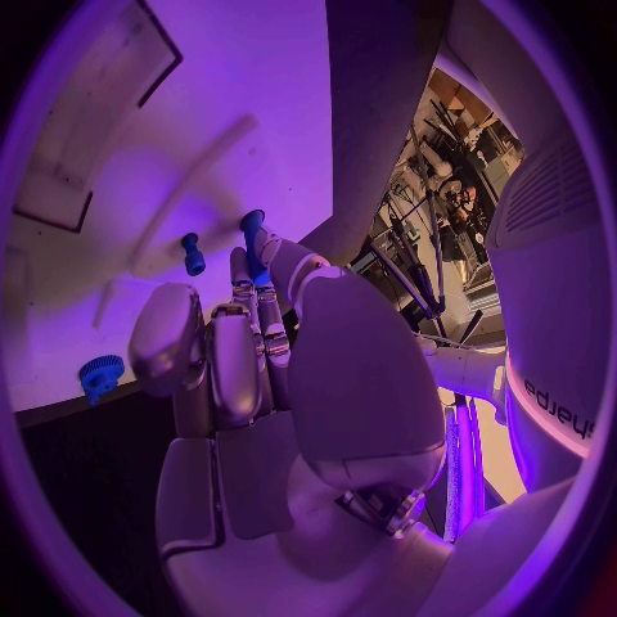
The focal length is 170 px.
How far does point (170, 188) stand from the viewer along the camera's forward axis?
0.067 m

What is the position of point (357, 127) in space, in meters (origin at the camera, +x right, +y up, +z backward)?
(0.046, 0.124, -0.116)

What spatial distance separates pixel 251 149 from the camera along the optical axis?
8.2cm

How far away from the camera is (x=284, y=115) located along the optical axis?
3.02 inches

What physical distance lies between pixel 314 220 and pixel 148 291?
18.5 centimetres

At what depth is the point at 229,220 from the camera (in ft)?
0.378

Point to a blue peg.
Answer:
[194, 252]

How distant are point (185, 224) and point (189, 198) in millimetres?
16

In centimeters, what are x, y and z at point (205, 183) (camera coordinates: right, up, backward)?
(-5.5, 5.5, -7.9)

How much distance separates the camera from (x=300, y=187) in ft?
0.455

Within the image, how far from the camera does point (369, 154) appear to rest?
6.18 inches

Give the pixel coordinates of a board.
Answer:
(91, 116)

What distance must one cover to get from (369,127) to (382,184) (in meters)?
0.134

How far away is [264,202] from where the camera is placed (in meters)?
0.125

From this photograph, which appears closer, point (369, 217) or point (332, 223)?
point (332, 223)

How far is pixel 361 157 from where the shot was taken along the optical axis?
0.506 feet

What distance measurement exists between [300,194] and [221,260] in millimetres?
86

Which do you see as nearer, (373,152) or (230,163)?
(230,163)

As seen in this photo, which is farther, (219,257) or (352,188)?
(352,188)
